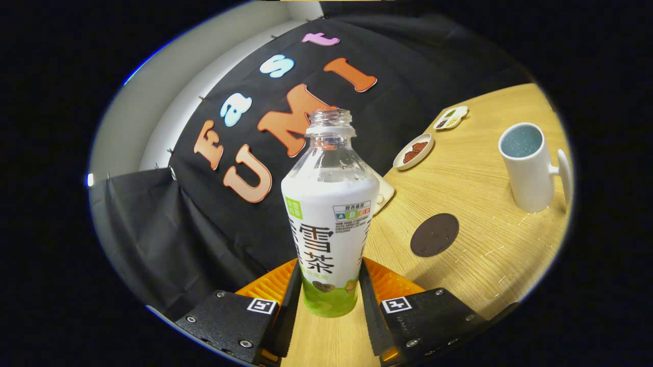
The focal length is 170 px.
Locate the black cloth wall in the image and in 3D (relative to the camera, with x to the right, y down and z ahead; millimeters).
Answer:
(204, 229), at (-757, 271, 762)

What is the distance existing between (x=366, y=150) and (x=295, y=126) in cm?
35.7

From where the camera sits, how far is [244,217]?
852mm

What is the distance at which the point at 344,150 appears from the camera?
0.093 meters

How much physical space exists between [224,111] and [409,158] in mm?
1063

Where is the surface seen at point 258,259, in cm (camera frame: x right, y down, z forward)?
(-44.2, 48.6, 87.7)

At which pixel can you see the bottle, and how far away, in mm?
(329, 214), 82 mm

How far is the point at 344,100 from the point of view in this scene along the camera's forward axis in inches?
27.11

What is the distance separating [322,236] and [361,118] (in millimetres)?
751

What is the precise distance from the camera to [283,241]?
2.819ft

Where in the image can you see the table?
[490,254]

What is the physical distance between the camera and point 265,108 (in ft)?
2.392

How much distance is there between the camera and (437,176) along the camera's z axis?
0.372 meters

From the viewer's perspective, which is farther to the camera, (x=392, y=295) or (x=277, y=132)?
(x=277, y=132)

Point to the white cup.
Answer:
[528, 165]

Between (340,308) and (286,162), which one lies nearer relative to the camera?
(340,308)

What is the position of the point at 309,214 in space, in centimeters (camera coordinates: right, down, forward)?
(-1.1, 1.4, 8.4)

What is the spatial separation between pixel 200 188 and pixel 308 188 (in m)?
1.132

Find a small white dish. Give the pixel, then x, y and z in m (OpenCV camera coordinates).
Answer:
[413,151], at (0.321, -0.173, 0.574)

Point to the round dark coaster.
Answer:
(435, 234)

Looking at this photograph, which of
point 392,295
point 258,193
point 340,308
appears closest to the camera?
point 392,295

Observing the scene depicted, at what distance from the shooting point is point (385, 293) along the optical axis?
3.30 inches

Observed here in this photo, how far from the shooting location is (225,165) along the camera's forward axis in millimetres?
819
